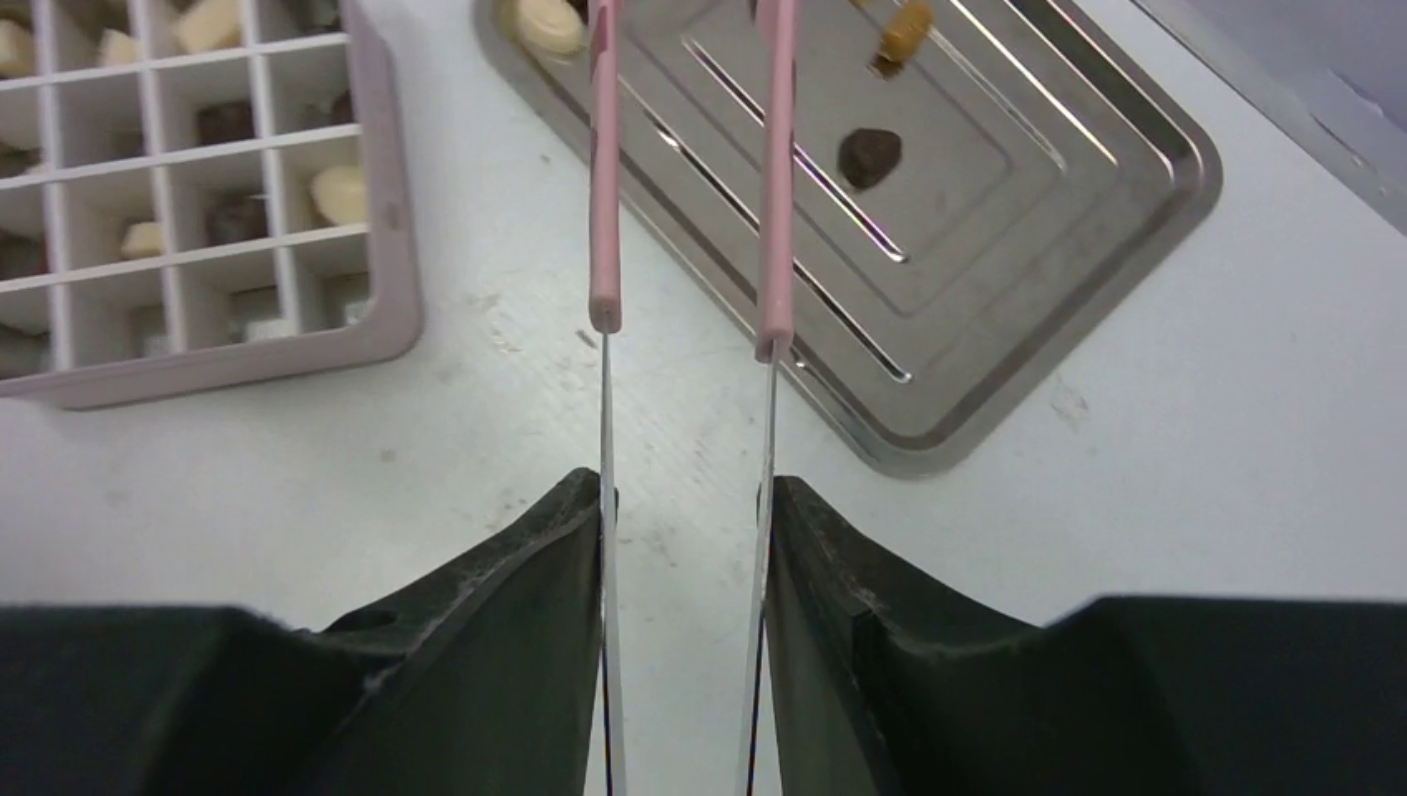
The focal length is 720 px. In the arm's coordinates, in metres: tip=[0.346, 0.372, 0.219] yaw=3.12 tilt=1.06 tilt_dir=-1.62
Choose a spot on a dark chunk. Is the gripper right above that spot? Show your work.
Dark chunk: at (871, 148)
Where the gripper would land: (672, 514)
Error right in the picture ≈ 0.100 m
Error up in the picture ≈ 0.182 m
Picture right, in the arm's axes = (cos(yaw), sin(yaw)) = (cos(3.12), sin(3.12)) = (-1.000, 0.022)
Picture up, in the arm's axes = (-sin(yaw), cos(yaw)) = (-0.022, -1.000)
Move = error right × picture right + error up × picture up = 0.100 × (-1.000, 0.022) + 0.182 × (-0.022, -1.000) = (-0.104, -0.180) m
Target = tip + move = (0.346, 0.372) + (-0.104, -0.180) = (0.242, 0.192) m
Length of the move = √((-0.104)² + (-0.180)²) = 0.208 m
Lined up (within 0.02 m)? 0.208 ≥ 0.02, so no
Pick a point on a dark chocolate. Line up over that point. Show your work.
Dark chocolate: at (236, 223)
Where the gripper would land: (672, 514)
Error right in the picture ≈ -0.201 m
Error up in the picture ≈ 0.130 m
Picture right, in the arm's axes = (cos(yaw), sin(yaw)) = (cos(3.12), sin(3.12)) = (-1.000, 0.022)
Picture up, in the arm's axes = (-sin(yaw), cos(yaw)) = (-0.022, -1.000)
Move = error right × picture right + error up × picture up = -0.201 × (-1.000, 0.022) + 0.130 × (-0.022, -1.000) = (0.198, -0.134) m
Target = tip + move = (0.346, 0.372) + (0.198, -0.134) = (0.544, 0.238) m
Length of the move = √(0.198² + (-0.134)²) = 0.239 m
Lined up already (within 0.02 m)? 0.239 ≥ 0.02, so no
